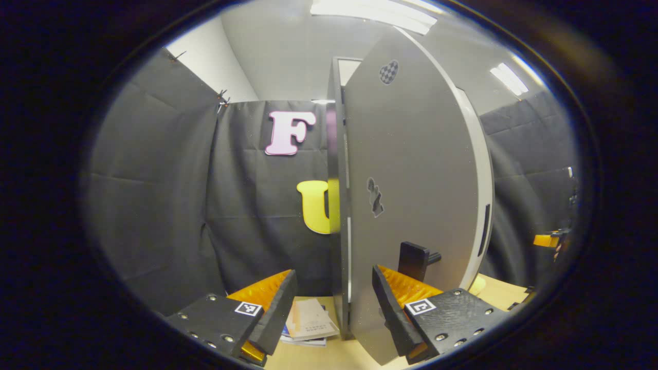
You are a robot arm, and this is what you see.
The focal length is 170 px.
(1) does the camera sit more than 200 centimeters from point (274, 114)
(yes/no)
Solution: no
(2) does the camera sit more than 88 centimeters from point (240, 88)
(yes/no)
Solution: yes
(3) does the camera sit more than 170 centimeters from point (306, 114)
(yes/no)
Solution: no
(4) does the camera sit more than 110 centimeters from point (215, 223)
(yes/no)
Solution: no
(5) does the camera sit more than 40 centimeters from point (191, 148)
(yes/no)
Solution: yes
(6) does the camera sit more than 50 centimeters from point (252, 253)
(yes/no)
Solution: yes
